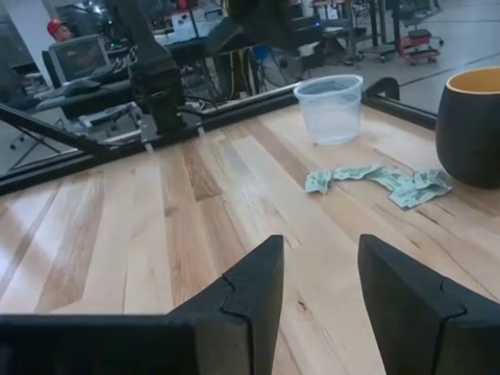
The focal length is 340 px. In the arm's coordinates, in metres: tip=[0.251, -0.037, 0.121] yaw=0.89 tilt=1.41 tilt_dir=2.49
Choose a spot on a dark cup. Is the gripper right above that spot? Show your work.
Dark cup: pixel (495, 123)
Spot straight below the gripper: below the picture
Gap right in the picture ≈ 0.168 m
Gap up in the picture ≈ 0.209 m
Picture right, in the arm's axes = (cos(yaw), sin(yaw)) = (cos(0.89), sin(0.89)) = (0.629, 0.777)
Picture up, in the arm's axes = (-sin(yaw), cos(yaw)) = (-0.777, 0.629)
Move = gap right × picture right + gap up × picture up = 0.168 × (0.629, 0.777) + 0.209 × (-0.777, 0.629) = (-0.057, 0.262) m
Goal = tip + move = (0.251, -0.037) + (-0.057, 0.262) = (0.194, 0.225) m
Distance to move = √((-0.057)² + 0.262²) = 0.268 m
Lined up (within 0.02 m)? 0.268 ≥ 0.02, so no
